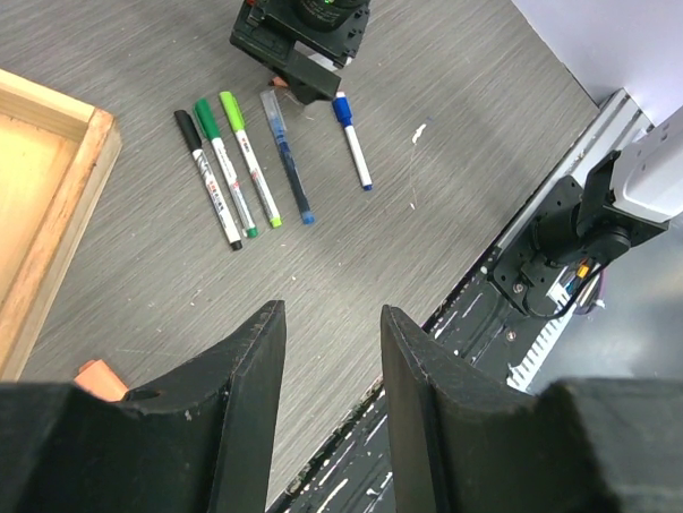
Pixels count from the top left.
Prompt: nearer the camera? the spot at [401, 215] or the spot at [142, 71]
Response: The spot at [142, 71]

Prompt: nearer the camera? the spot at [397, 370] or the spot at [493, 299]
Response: The spot at [397, 370]

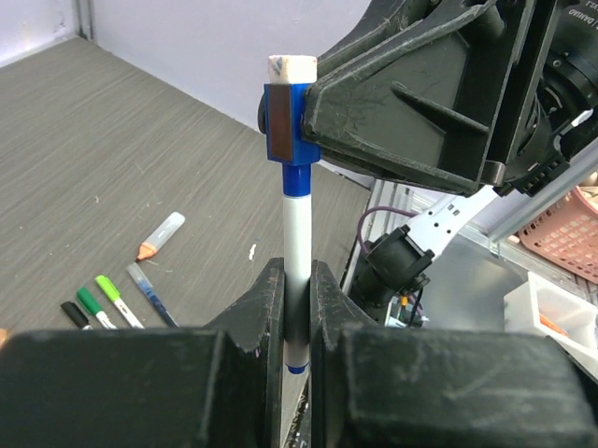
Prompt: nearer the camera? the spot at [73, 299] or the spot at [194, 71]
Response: The spot at [73, 299]

